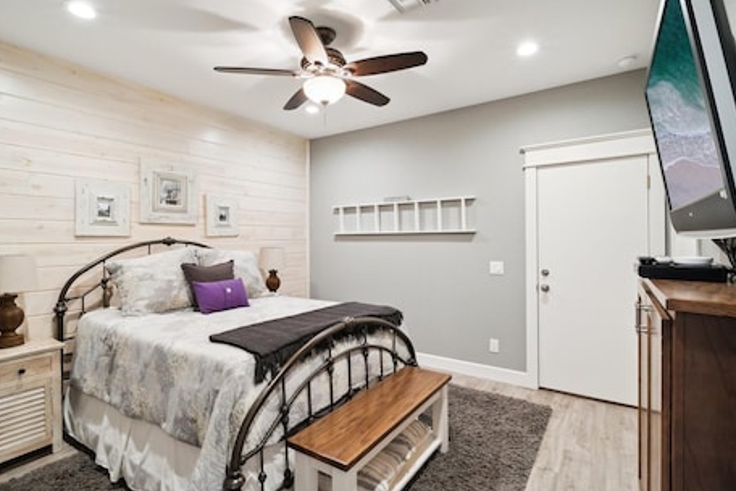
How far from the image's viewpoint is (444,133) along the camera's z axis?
382cm

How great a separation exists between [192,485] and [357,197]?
3.31 m

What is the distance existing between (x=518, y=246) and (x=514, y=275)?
10.7 inches

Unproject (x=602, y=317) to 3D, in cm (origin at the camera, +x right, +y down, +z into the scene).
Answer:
(190, 58, 306)

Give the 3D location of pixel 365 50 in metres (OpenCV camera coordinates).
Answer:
(-0.02, -1.35, 2.60)

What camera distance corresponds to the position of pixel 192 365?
181cm

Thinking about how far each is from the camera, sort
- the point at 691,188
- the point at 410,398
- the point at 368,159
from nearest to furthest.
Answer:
the point at 691,188 < the point at 410,398 < the point at 368,159

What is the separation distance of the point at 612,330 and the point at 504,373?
98 centimetres

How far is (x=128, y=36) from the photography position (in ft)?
7.89

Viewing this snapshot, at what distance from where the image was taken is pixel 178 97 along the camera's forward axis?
134 inches

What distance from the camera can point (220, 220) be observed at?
3757mm

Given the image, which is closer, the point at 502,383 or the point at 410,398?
the point at 410,398

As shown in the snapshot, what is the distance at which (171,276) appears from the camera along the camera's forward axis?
281cm

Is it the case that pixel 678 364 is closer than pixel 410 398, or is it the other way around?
pixel 678 364

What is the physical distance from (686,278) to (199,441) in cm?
204

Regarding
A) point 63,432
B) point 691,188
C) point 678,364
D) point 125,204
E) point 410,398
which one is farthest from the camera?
point 125,204

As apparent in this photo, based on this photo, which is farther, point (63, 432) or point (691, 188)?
point (63, 432)

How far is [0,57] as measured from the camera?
243 cm

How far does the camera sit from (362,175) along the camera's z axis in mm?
4377

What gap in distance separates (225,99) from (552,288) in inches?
134

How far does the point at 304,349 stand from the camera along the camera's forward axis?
70.7 inches

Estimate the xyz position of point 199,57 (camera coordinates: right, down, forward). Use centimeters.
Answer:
(-122, -135, 269)

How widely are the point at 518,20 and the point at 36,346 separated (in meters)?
3.57
